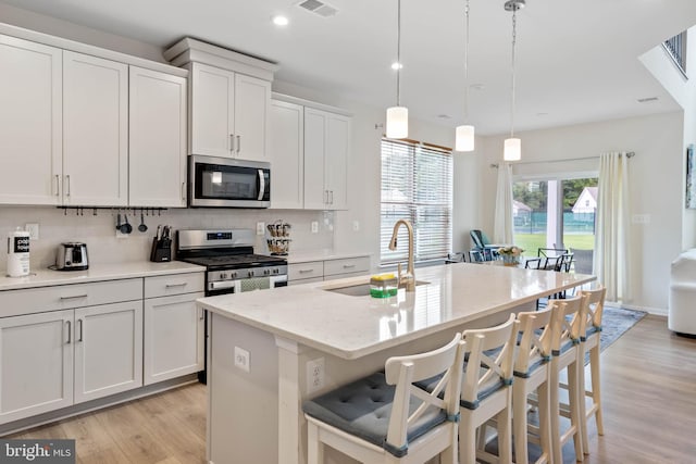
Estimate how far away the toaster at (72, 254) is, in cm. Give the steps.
Edge pixels: (55, 257), (88, 257)
Real span ≈ 22.9 cm
Span in pixels = 88 - 55 = 33 px
Focal length ≈ 430 px
Depth = focal length * real span / span in pixels = 430 * 22.9 / 33 = 298.4 cm
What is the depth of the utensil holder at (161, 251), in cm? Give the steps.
Edge pixels: (162, 237), (161, 262)
Real span ≈ 20.0 cm
Span in pixels = sqrt((162 - 161)^2 + (262 - 237)^2) = 25 px
Depth = focal length * real span / span in pixels = 430 * 20.0 / 25 = 344.0 cm
